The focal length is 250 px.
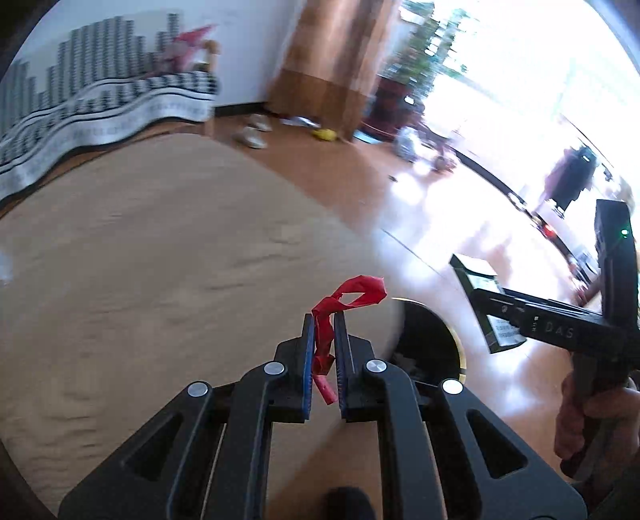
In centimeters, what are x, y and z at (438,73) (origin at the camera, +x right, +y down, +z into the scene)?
(132.7, -209.7, 194.2)

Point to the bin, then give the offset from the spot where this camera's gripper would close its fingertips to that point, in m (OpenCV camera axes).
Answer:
(432,336), offset (0.251, 0.139, 0.363)

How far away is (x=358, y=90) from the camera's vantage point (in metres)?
1.457

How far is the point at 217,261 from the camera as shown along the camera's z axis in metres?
0.211

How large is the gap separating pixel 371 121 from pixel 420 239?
1.551 metres

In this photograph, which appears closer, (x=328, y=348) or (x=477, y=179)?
(x=328, y=348)

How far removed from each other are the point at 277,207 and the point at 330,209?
0.816 m

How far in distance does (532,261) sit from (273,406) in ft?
7.165

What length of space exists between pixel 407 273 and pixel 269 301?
82.2 centimetres

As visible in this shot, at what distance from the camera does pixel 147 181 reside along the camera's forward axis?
0.263 meters

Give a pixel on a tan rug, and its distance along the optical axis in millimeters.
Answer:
[152, 256], 194 millimeters

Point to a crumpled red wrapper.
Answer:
(347, 298)

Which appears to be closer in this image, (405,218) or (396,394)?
(396,394)

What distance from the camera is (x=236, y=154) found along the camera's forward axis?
0.352m

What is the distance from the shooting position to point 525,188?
6.496ft

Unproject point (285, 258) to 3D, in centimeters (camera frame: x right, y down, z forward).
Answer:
(-3.4, -0.1, 23.4)

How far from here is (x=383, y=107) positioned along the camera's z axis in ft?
6.261

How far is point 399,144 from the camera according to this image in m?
1.859

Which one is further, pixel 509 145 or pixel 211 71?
pixel 509 145

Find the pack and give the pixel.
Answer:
[502, 329]

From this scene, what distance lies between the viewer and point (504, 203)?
2.089 m
